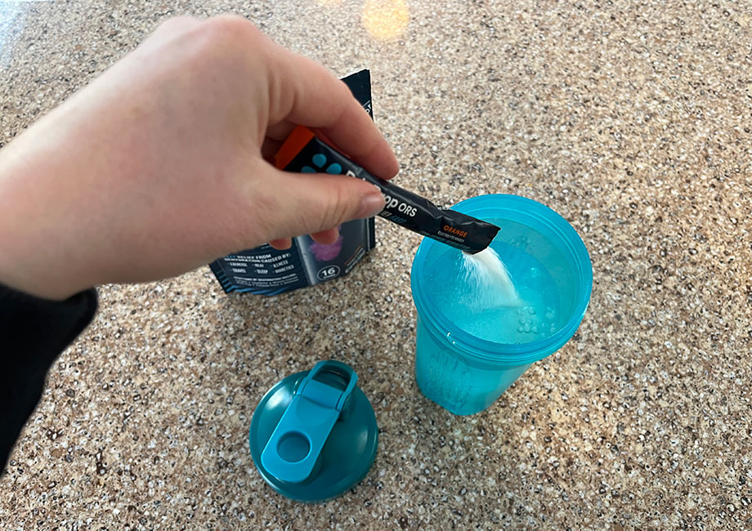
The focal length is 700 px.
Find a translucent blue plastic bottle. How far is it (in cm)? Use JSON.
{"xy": [499, 332], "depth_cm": 43.8}
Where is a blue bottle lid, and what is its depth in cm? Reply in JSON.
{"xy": [314, 434], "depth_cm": 42.5}
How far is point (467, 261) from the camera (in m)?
0.448
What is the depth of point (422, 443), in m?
0.477
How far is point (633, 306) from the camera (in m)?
0.516
